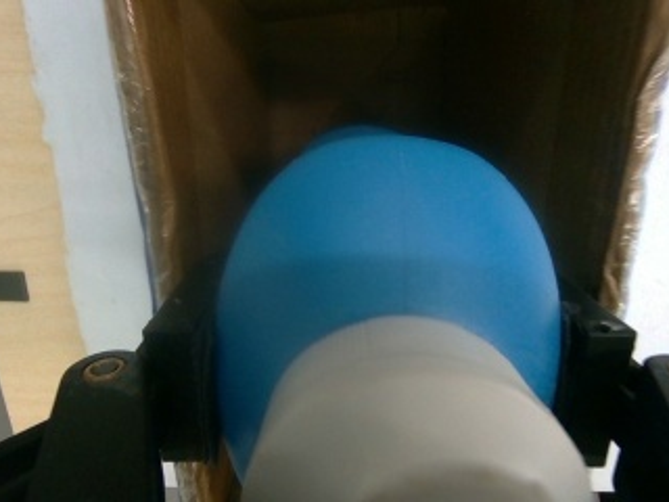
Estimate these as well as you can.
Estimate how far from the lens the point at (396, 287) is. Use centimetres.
Relative to the camera, the point at (396, 287) sits at a depth of 7.1 cm.

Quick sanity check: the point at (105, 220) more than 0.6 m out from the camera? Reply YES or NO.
NO

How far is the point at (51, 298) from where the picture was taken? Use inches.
From where the picture was taken, the point at (51, 298) is about 11.5 in away.

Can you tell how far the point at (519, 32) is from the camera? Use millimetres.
The point at (519, 32) appears at a camera distance of 139 mm.

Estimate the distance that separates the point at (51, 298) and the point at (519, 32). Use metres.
Measured in 3D, the distance from the point at (51, 298) to the point at (519, 32) is 0.304 m.

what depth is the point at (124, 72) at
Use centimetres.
The point at (124, 72) has a depth from the camera of 8.2 cm.

